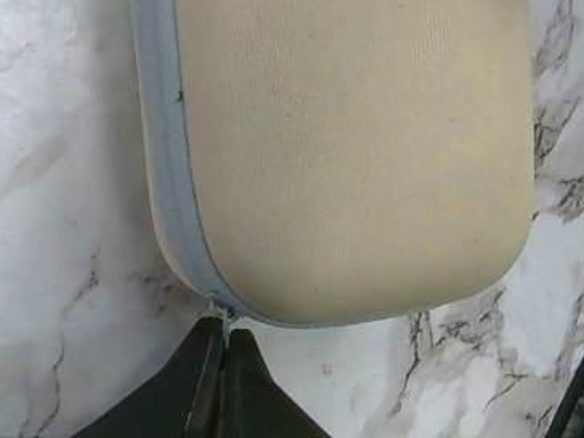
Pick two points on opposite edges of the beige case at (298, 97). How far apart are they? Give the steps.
Physical size ≈ 7.3 cm
Endpoints: (144, 101), (530, 91)
Size in pixels = √((530 - 144)² + (101 - 91)²) = 386 px
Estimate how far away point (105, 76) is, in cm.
15.0
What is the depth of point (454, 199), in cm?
11.6
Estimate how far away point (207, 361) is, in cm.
11.5
